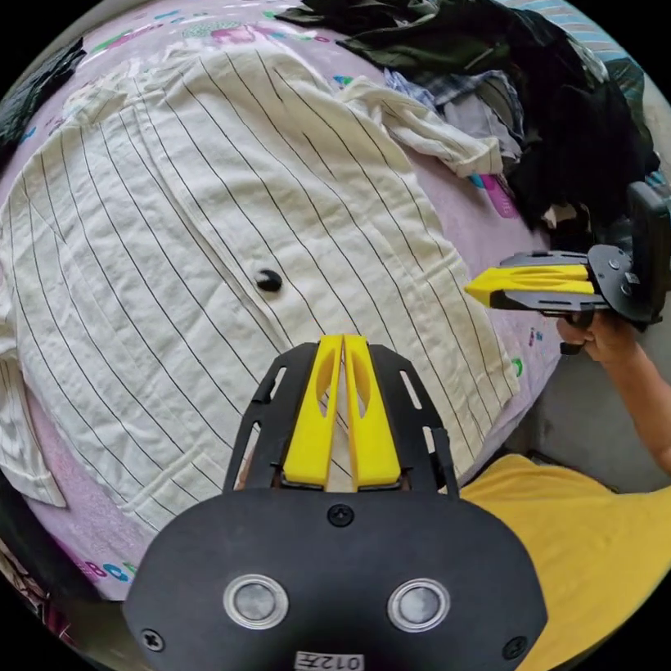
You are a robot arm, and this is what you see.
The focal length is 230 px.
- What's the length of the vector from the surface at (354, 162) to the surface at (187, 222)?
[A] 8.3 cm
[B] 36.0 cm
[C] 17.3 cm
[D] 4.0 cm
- C
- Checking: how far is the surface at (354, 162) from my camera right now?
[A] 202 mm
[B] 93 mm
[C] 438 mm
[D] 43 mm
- A
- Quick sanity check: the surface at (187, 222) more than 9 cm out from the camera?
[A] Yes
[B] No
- A
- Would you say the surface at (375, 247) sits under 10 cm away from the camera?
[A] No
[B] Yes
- A
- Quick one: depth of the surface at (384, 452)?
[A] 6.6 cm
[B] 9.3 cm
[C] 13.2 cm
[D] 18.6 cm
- A
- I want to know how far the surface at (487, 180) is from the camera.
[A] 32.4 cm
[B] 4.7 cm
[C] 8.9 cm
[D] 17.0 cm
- A
